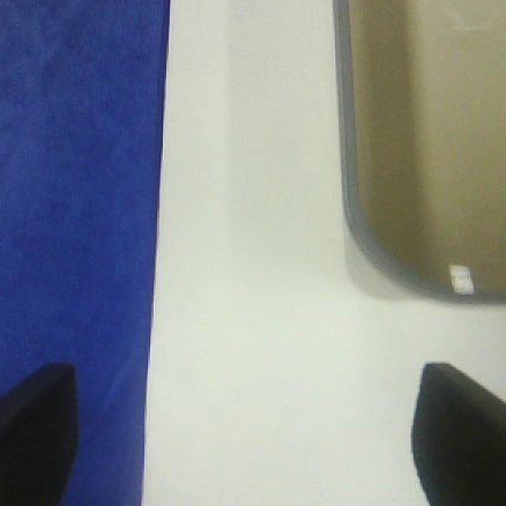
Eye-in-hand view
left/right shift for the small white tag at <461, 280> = right: 17 centimetres
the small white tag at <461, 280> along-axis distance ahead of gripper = 29 centimetres
